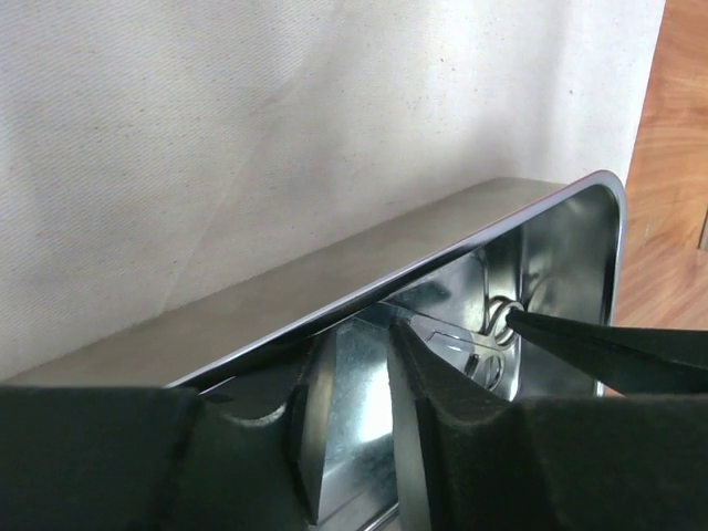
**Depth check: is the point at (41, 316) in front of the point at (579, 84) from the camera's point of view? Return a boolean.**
true

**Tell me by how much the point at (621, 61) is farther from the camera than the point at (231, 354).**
approx. 12 centimetres

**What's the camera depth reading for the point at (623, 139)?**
approx. 24 centimetres

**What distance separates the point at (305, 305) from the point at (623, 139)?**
approx. 23 centimetres

